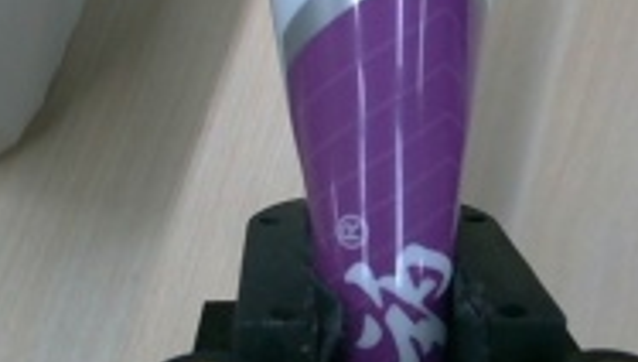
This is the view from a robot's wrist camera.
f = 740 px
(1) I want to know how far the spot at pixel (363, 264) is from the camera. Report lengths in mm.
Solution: 85 mm or so.
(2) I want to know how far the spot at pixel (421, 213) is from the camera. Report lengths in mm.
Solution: 84 mm or so.
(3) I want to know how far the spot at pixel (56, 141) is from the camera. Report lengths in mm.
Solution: 176 mm or so.
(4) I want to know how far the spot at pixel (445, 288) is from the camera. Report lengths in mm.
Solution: 86 mm or so.
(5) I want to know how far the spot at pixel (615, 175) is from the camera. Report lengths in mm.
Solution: 175 mm or so.
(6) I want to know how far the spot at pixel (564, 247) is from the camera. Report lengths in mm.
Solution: 171 mm or so.
